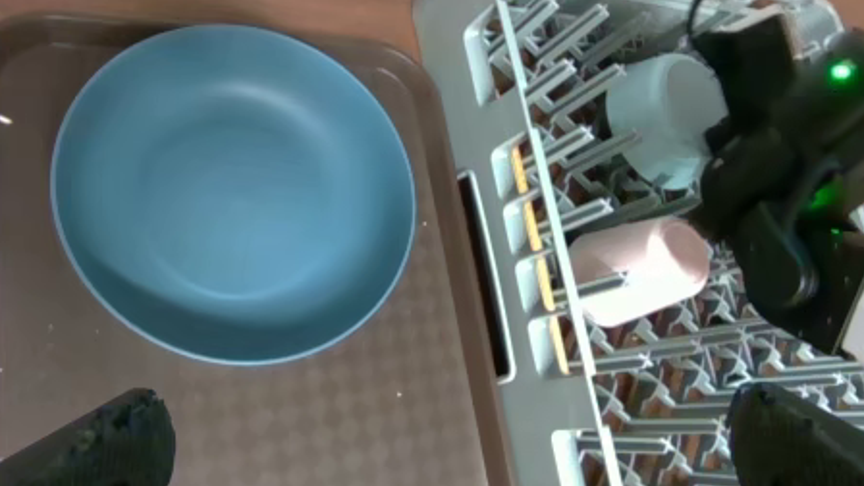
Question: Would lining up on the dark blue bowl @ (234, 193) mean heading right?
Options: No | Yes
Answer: No

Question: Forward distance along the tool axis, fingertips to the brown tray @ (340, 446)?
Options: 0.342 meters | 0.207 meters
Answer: 0.207 meters

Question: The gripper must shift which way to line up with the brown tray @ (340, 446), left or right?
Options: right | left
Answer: left

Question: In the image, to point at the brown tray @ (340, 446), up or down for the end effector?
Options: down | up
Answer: down

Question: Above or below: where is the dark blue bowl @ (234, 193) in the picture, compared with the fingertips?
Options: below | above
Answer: above

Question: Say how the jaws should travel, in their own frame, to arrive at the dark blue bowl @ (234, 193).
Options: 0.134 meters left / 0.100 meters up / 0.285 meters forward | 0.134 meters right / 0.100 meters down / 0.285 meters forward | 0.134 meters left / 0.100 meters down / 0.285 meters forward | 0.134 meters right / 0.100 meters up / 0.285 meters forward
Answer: 0.134 meters left / 0.100 meters down / 0.285 meters forward

